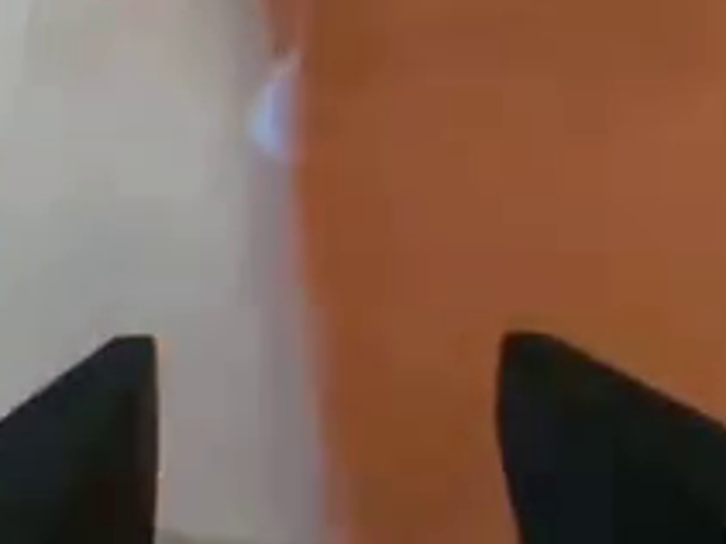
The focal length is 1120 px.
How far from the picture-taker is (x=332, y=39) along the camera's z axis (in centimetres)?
13.5

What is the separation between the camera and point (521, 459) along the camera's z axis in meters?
0.104

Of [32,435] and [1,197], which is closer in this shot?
[32,435]

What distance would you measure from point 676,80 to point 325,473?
0.066m

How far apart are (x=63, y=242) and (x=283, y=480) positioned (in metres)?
0.040

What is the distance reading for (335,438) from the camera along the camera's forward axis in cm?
13.6

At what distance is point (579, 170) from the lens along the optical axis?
0.144 meters

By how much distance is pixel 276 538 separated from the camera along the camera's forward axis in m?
0.140

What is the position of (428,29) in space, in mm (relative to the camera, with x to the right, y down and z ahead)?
(8, -30, 138)

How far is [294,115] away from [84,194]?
28mm

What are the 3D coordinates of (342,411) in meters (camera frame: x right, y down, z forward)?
(-0.003, 0.017, 0.136)

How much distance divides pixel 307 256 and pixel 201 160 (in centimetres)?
1.9

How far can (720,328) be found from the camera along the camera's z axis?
14.7 cm

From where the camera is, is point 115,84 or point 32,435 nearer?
point 32,435

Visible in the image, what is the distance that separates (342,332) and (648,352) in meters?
0.039

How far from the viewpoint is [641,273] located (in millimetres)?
145

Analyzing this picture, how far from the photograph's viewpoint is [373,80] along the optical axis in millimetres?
137

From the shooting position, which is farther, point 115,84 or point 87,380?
point 115,84

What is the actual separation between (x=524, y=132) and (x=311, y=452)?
0.157 ft

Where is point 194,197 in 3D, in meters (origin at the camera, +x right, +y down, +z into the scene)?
(-0.022, -0.009, 0.140)

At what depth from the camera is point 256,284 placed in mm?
141
